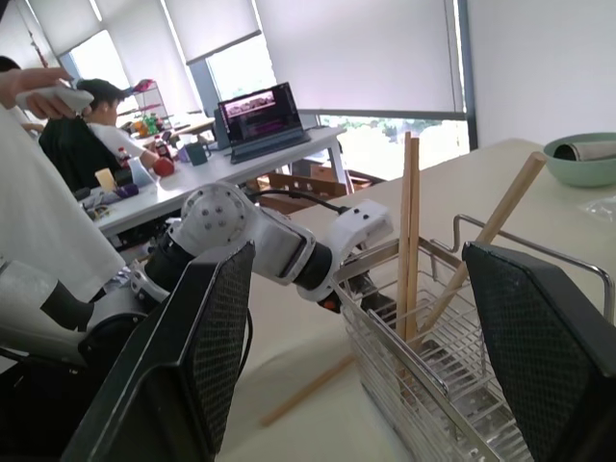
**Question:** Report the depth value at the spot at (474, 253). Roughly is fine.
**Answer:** 95 mm

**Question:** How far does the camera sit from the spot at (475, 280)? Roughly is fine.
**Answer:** 96 mm

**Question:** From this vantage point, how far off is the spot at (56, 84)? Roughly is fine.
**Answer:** 724 mm

